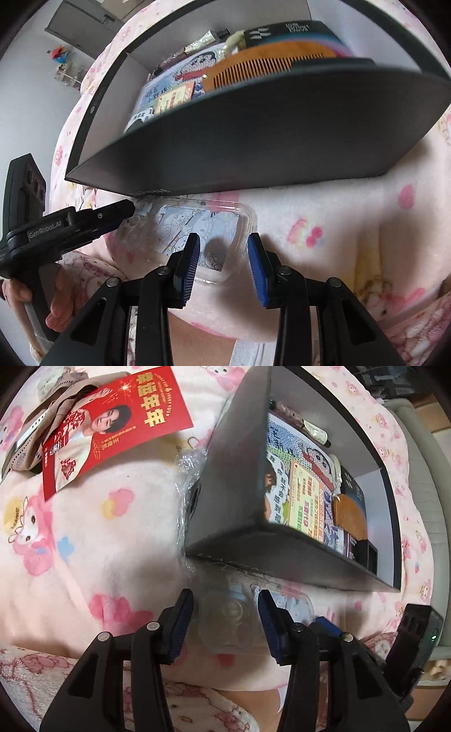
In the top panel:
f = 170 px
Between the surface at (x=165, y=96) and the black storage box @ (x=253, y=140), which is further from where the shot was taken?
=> The surface at (x=165, y=96).
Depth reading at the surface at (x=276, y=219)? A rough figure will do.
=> 121 millimetres.
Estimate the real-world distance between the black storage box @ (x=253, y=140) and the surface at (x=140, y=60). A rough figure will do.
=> 294 millimetres.
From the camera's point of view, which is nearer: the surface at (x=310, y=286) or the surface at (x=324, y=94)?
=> The surface at (x=324, y=94).
